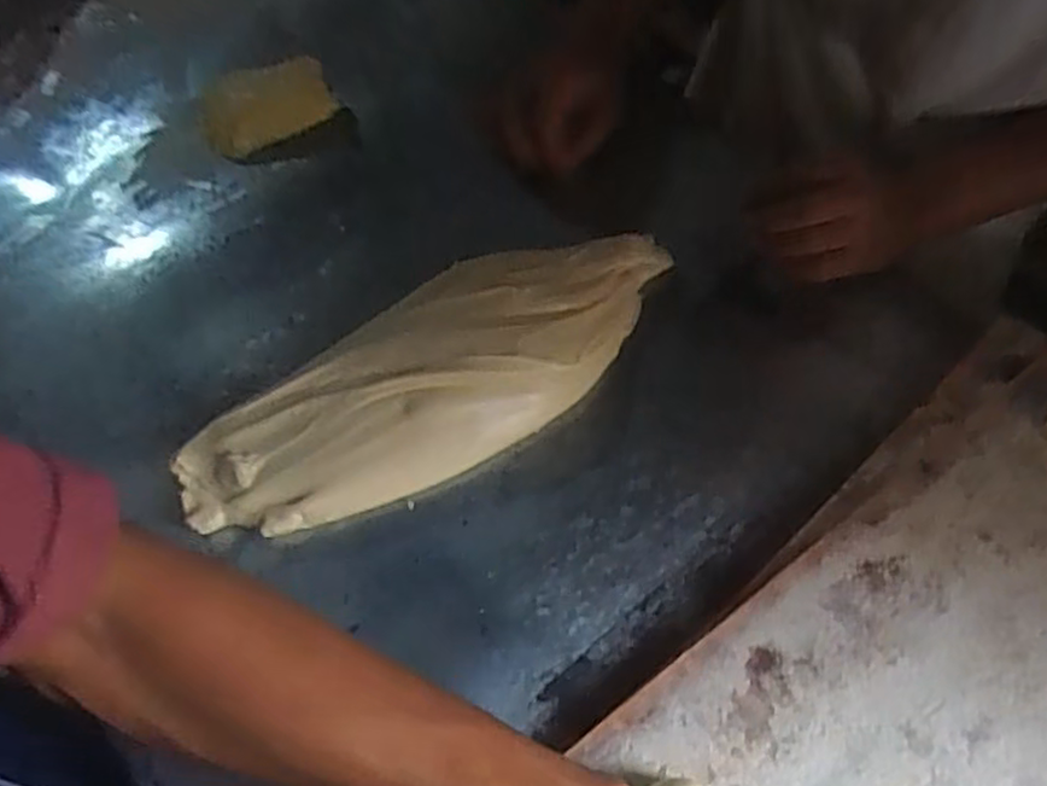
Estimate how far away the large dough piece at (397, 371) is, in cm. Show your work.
Edges: (197, 533), (652, 240)
Actual size ≈ 36.9 cm
Size in pixels = √((652 - 197)² + (533 - 240)²) = 541 px
Focal length ≈ 810 px
Distance from the camera = focal length × actual size / size in pixels = 810 × 36.9 / 541 = 55.2 cm
